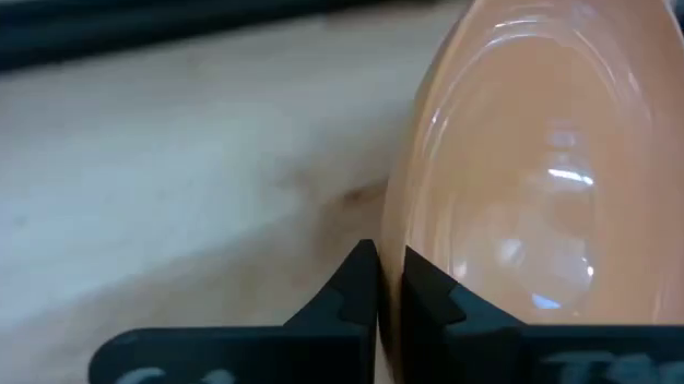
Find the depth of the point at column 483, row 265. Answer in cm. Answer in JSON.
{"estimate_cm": 14.3}
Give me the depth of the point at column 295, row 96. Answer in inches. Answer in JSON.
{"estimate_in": 7.5}
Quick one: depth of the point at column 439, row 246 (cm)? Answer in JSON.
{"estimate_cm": 13.2}
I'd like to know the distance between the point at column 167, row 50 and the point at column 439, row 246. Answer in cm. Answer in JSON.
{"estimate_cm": 16.0}
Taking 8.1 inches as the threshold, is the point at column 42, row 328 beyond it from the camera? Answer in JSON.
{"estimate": false}
